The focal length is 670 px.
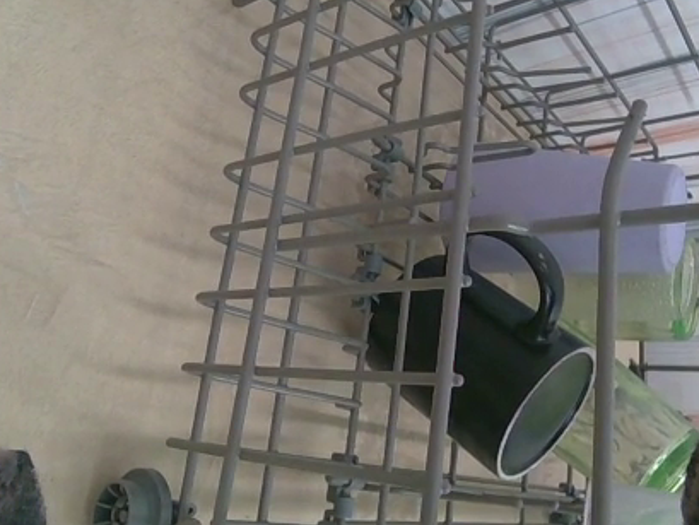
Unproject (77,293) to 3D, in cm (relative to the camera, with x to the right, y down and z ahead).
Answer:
(-11.2, 1.3, 27.4)

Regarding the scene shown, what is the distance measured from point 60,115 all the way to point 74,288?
0.072 meters

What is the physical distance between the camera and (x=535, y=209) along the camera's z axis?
15.12 inches

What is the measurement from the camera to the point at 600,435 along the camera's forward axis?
16.5 cm

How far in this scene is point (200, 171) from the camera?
329 millimetres

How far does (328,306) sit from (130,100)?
15.8 centimetres

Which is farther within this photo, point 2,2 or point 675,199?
point 675,199

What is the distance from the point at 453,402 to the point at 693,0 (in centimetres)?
40.6

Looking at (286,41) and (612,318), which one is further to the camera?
(286,41)

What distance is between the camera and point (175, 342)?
0.309m

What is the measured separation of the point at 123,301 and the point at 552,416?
0.223m

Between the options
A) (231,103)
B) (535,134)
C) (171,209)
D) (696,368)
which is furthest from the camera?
(696,368)

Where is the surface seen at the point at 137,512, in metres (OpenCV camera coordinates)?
(-0.080, 0.095, 0.254)

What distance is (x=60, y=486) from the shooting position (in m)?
0.261

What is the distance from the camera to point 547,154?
15.67 inches

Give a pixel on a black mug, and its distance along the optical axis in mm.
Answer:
[486,363], 320 mm

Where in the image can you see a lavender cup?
(563, 209)

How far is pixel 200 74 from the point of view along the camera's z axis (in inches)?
13.16

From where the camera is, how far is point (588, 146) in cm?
71.3
